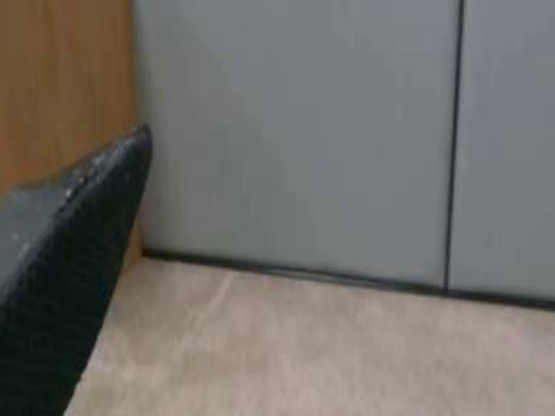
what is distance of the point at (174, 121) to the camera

From the lens, the point at (174, 121) is about 93.1 centimetres away.

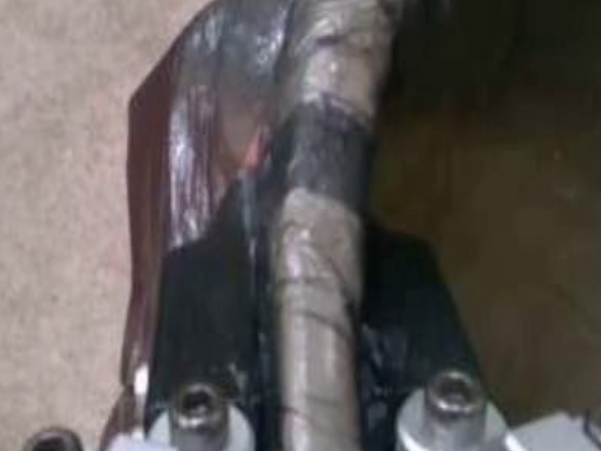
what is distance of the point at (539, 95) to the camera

From the lens, the point at (539, 95) is about 20.8 centimetres away.

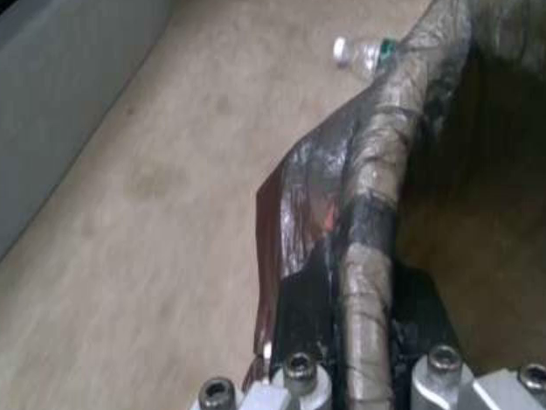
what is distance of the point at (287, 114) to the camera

From the lens, the point at (287, 114) is about 74.5 centimetres away.

